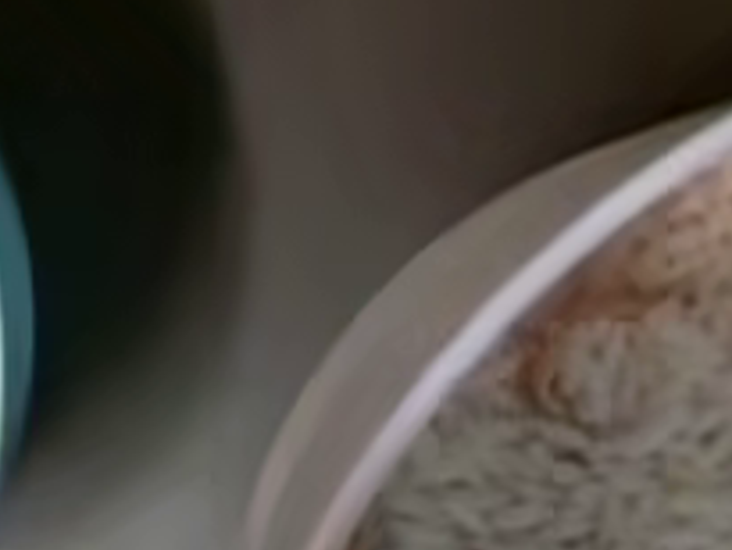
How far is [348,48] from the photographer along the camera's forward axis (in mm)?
158

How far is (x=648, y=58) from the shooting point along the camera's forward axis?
157 millimetres

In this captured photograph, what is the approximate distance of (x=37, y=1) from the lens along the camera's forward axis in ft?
0.52

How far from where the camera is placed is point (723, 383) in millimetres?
118

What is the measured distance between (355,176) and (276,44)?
0.02 meters

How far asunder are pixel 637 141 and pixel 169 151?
62 millimetres

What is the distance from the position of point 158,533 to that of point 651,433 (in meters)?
0.08

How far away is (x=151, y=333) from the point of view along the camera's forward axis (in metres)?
0.16

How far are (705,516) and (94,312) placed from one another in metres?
0.09

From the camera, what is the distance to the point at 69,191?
0.526 ft

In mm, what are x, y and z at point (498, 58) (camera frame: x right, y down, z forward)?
(17, -29, 158)

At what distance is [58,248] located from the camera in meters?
0.16

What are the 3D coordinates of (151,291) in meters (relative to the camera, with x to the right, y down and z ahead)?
(-0.031, 0.002, 0.161)

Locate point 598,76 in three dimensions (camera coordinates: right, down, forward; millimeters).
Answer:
(30, -26, 157)

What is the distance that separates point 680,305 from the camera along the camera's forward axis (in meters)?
0.12

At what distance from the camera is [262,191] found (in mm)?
160

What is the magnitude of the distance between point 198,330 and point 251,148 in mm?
27
